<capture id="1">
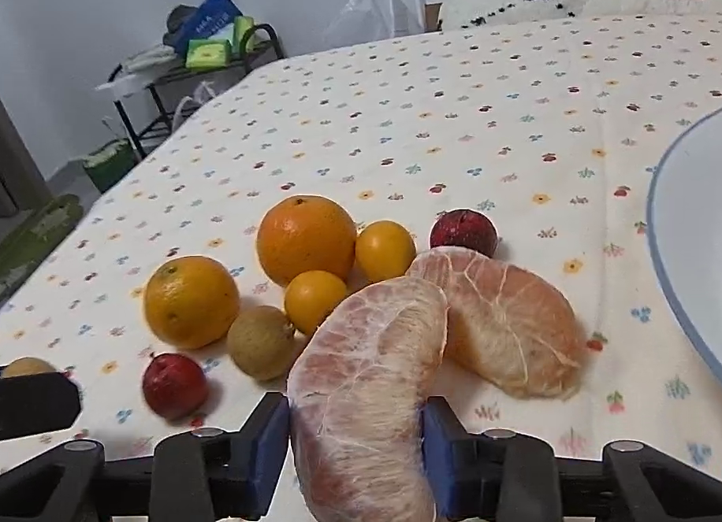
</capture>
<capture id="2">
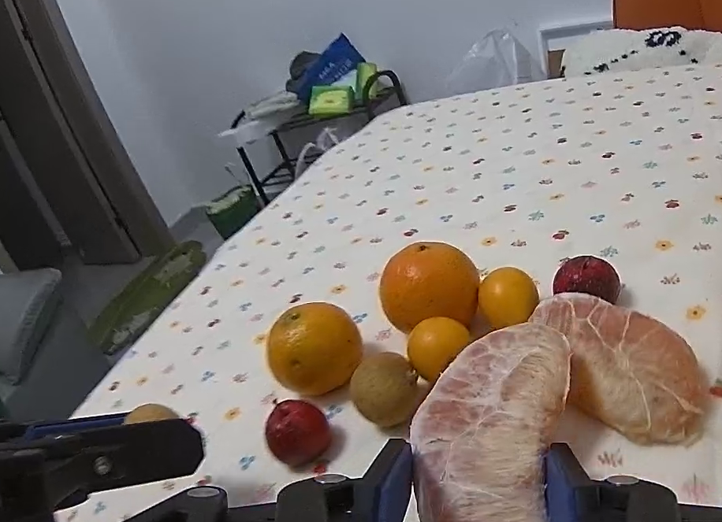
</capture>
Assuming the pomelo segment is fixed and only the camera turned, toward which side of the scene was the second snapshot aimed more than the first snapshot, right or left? Left
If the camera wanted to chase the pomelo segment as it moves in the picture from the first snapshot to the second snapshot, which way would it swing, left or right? Right
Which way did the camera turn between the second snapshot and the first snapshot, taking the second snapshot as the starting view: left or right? Right
